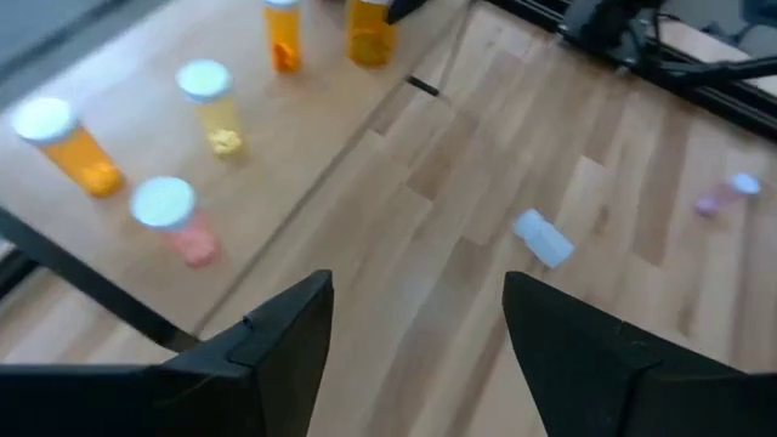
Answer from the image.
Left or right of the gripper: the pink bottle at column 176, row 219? The answer is left.
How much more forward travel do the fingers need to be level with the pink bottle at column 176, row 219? About 0.071 m along the axis.
